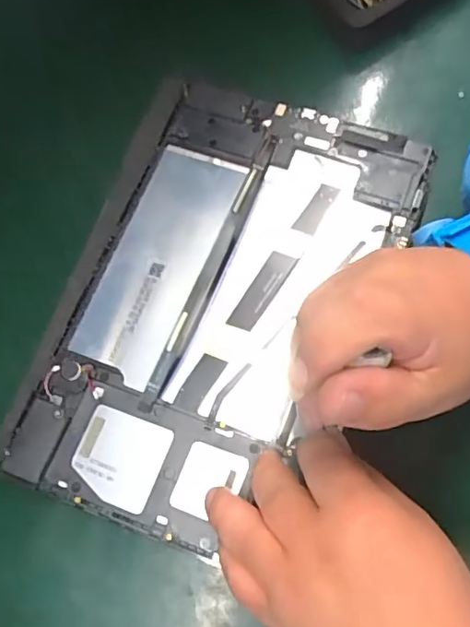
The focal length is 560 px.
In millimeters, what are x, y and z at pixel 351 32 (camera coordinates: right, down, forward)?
(73, -175, 362)

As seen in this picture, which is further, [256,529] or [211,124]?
[211,124]

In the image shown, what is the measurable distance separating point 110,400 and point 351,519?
0.136 metres

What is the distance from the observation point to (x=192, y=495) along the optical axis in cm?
25.7

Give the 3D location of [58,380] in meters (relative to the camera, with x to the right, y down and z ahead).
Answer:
(-0.087, 0.034, 0.279)

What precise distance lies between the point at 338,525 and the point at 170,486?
0.309 ft

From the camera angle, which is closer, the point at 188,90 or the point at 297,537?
the point at 297,537

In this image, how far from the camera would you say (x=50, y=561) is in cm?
27.2

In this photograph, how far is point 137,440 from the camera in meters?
0.270

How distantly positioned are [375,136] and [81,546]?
10.52 inches

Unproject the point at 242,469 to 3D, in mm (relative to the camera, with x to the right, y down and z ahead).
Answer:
(4, 74, 260)

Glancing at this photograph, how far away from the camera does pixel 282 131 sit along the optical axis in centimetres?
32.1

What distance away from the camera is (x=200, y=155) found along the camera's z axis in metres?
0.324

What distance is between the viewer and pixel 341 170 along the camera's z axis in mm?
311

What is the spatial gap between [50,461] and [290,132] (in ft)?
0.709

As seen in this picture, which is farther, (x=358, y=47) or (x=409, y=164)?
(x=358, y=47)

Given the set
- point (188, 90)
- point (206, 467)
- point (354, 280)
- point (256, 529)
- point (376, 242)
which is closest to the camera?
point (354, 280)

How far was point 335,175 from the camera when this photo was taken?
0.311m

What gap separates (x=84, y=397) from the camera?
10.91 inches

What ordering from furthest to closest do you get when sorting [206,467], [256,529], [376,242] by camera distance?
[376,242] → [206,467] → [256,529]

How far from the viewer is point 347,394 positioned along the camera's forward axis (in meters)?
0.179

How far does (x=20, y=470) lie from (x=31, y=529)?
3.6 centimetres

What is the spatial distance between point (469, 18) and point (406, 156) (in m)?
0.140
